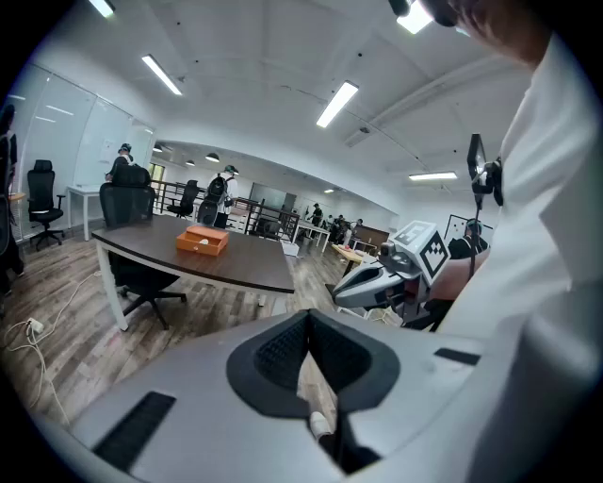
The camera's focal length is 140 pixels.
The spot at pixel (397, 218) is further than the spot at pixel (195, 294) by how much? Give it in cm. Answer in JSON.
Answer: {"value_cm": 375}
The spot at pixel (273, 233) is further than the spot at pixel (404, 127) by how much? Give it in cm. Answer in JSON.
Answer: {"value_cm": 177}
The spot at pixel (366, 179) is further than the spot at pixel (193, 191) by how much? Give it in cm. Answer in JSON.
Answer: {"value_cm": 124}
I'm wondering how far the spot at pixel (273, 233) is from the spot at pixel (193, 191). Give it in cm. Answer in JSON.
Answer: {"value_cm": 243}
what depth is the spot at pixel (326, 265) at
Give it in cm. Answer in JSON.
Answer: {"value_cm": 382}
